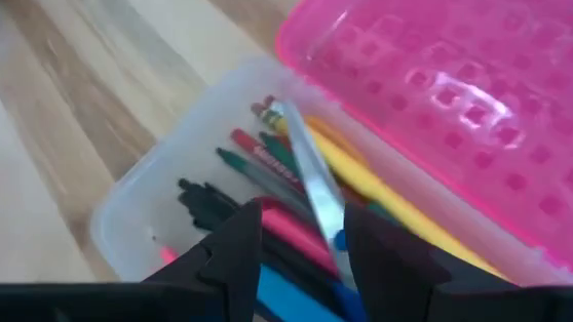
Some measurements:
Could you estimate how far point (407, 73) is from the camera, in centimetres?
19.4
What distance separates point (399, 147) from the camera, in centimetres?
18.3
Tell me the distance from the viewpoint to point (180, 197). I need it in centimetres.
19.0
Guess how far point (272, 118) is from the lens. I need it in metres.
0.197
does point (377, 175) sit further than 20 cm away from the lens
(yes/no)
no
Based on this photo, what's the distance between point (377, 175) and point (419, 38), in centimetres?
9.1
